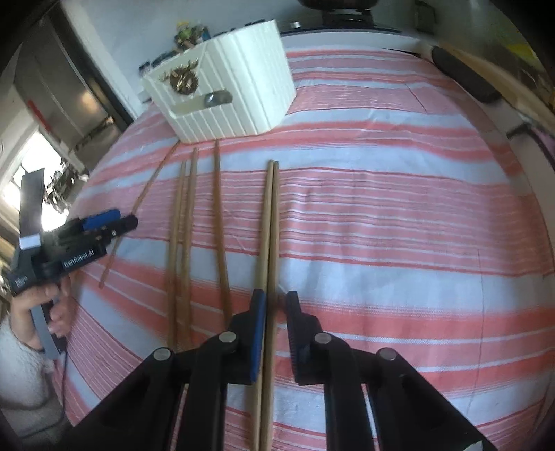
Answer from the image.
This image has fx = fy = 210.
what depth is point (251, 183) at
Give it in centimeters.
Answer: 18.7
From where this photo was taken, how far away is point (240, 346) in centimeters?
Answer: 7.4
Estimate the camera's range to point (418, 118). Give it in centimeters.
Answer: 17.1
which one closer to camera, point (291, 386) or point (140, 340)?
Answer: point (291, 386)
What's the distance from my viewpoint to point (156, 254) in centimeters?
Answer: 17.9
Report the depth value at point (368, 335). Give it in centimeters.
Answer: 10.5
